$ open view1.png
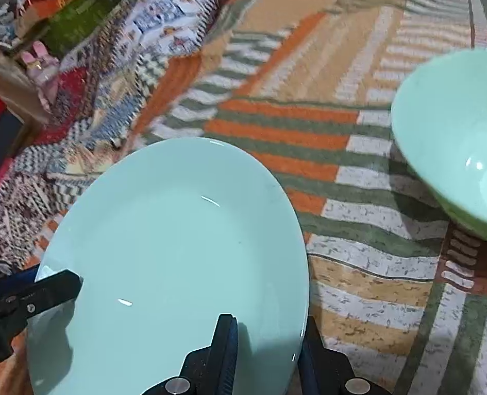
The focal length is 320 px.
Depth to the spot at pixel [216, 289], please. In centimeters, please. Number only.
14.4
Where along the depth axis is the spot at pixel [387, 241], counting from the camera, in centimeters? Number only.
15.2
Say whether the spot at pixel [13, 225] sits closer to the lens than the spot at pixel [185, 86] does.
no
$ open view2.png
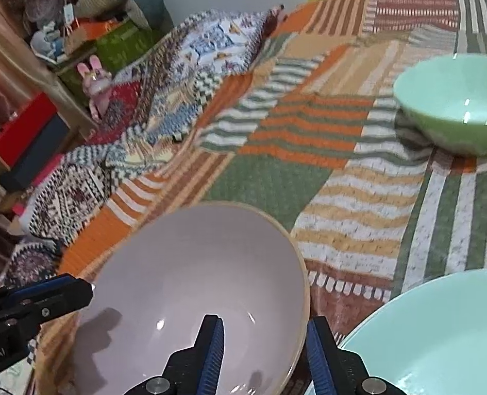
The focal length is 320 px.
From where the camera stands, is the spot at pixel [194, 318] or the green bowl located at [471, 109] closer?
spot at pixel [194, 318]
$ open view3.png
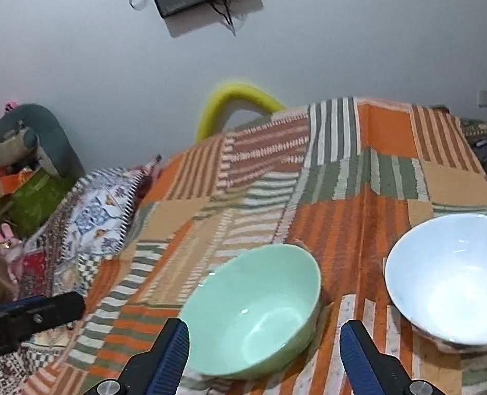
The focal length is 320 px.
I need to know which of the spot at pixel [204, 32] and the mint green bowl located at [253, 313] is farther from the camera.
spot at pixel [204, 32]
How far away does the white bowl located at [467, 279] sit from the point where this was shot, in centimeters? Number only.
23.1
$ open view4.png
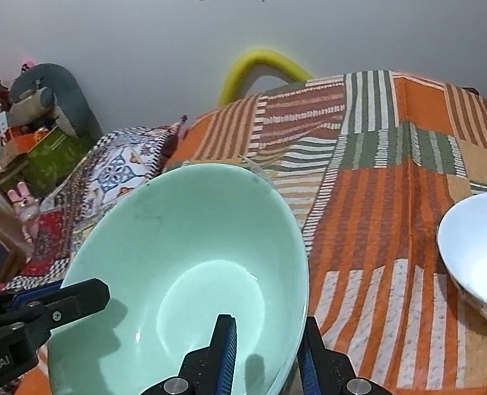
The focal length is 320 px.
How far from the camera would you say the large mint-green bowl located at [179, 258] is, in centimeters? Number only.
17.9
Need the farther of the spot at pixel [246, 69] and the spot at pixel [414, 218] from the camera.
spot at pixel [246, 69]
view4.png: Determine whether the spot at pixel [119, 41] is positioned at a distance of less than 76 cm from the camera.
no
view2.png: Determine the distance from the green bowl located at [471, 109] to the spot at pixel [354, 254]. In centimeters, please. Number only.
20.1
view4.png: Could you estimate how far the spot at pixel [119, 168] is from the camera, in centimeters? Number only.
73.1
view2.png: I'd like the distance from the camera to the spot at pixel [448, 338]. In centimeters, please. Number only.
12.1
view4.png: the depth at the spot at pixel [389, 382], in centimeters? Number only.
19.0
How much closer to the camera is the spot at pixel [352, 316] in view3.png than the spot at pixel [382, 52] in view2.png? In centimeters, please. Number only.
16.3
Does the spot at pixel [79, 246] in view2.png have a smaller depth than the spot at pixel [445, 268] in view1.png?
no
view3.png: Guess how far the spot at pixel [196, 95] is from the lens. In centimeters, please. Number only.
142.3
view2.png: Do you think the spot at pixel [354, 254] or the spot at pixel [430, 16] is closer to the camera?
spot at pixel [354, 254]
